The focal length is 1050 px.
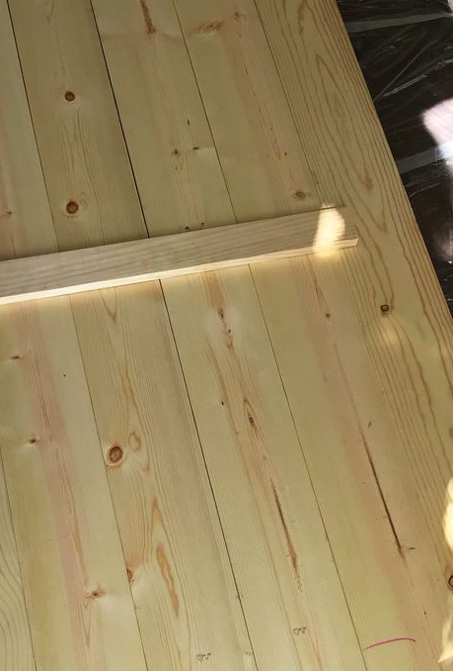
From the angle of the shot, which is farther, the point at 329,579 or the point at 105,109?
the point at 105,109

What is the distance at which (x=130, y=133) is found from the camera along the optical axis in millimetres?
2620

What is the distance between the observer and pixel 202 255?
2.45 meters

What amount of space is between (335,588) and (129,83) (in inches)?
53.4

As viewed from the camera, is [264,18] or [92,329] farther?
[264,18]

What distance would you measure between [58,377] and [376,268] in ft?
2.65

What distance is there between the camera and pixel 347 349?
243cm

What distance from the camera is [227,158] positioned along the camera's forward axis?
2.63 meters

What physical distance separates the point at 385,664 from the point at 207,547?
426mm

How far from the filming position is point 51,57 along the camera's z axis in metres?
2.69

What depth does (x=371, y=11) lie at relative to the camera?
3.06 m

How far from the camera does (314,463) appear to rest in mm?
2286

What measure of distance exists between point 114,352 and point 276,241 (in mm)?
474

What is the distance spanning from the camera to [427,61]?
9.84 feet

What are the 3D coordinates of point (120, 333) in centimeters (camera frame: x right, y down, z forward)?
(-24, -1, 237)

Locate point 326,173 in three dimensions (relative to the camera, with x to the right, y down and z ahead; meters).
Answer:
(0.25, -0.40, 2.64)

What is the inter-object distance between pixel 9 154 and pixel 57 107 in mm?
184

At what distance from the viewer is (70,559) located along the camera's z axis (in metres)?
2.12

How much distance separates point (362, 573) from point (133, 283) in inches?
32.7

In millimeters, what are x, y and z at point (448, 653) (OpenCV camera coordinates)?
(451, 647, 2142)

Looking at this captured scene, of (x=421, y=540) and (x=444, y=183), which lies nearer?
(x=421, y=540)
